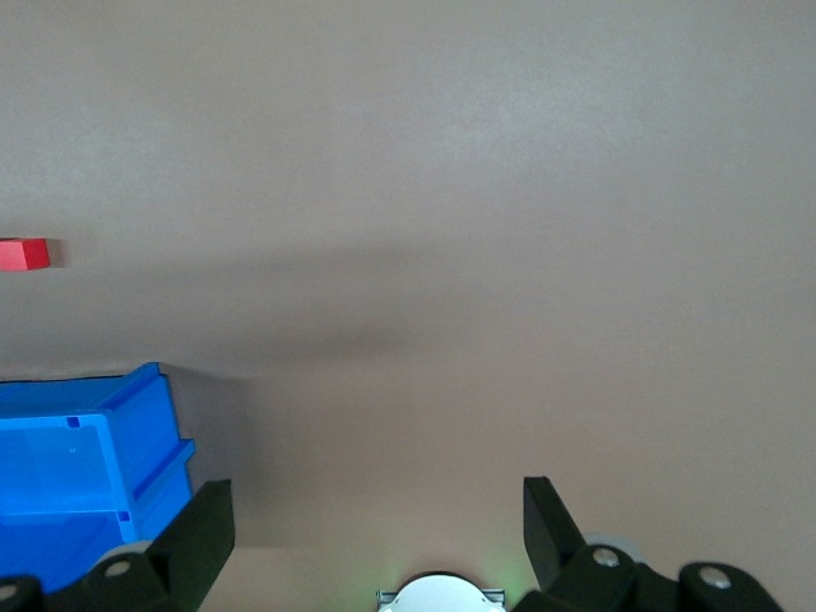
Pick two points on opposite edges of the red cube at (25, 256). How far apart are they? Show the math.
True span ≈ 3.8 cm
Endpoints: (25, 239), (25, 270)
Apparent span = 270 - 239 = 31 px
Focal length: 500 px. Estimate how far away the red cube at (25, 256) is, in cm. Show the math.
Distance from the camera = focal length · true span / apparent span = 500 · 3.8 / 31 = 61.3 cm
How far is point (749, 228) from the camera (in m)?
0.553
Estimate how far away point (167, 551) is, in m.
0.113
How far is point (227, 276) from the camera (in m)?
0.611
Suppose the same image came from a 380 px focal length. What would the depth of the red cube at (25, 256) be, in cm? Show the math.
Distance from the camera = focal length · true span / apparent span = 380 · 3.8 / 31 = 46.6 cm
